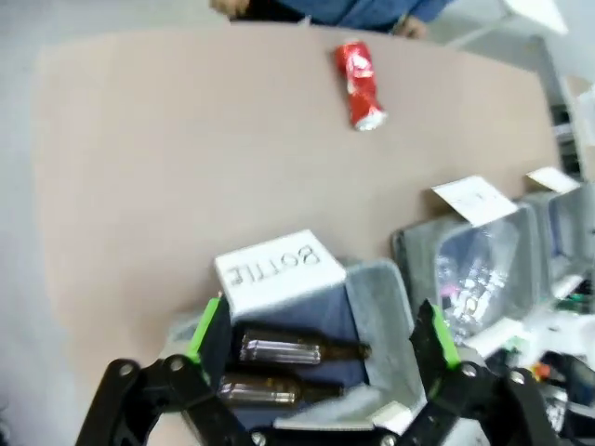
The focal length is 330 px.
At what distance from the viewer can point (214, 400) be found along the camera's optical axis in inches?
3.26

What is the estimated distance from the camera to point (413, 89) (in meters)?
0.508

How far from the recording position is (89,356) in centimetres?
28.7

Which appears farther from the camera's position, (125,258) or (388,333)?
(388,333)

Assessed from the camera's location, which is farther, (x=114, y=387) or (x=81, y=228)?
(x=81, y=228)

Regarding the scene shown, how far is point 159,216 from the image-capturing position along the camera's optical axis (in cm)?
31.6

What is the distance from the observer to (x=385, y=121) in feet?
1.535

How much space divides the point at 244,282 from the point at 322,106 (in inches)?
9.90

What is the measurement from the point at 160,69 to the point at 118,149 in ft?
0.352

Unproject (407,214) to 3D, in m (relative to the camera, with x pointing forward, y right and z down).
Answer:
(0.474, 0.151, -0.039)

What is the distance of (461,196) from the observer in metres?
0.448

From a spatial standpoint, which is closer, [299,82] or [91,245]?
[91,245]

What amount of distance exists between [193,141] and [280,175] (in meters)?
0.106

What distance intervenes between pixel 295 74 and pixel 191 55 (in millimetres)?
137

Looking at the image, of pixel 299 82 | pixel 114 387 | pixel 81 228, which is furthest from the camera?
pixel 299 82

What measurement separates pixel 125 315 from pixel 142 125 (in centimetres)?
19.7

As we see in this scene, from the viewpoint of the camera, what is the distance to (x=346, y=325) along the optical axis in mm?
419

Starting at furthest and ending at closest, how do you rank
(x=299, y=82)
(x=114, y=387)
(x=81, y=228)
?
(x=299, y=82)
(x=81, y=228)
(x=114, y=387)

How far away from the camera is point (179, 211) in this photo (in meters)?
0.327

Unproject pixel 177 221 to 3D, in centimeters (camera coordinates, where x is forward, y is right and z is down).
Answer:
(32.5, -13.0, -2.0)

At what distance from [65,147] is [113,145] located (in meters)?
0.053

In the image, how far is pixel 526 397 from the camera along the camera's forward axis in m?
0.076

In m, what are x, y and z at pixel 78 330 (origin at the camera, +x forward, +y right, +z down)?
(0.280, -0.230, 0.091)
